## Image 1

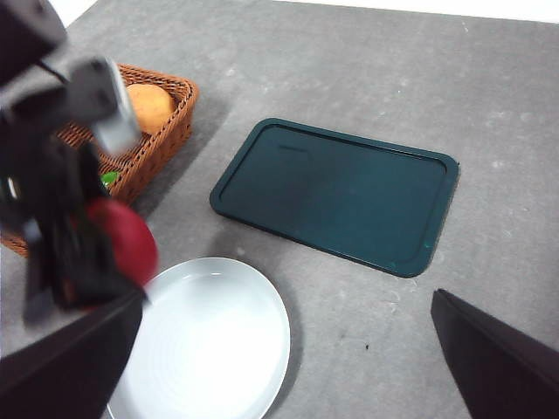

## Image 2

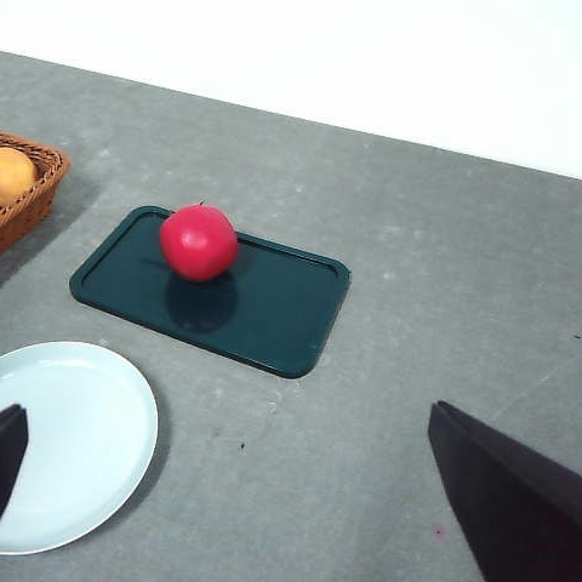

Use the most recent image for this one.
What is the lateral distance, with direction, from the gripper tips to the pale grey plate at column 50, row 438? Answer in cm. Around 14.6 centimetres to the left.
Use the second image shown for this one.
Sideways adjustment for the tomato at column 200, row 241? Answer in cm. Roughly 2.6 centimetres to the left.
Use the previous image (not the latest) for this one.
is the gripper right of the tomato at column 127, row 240 yes
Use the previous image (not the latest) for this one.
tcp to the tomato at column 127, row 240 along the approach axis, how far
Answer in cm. Around 14.2 centimetres to go.
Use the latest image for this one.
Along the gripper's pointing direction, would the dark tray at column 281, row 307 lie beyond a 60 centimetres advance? no
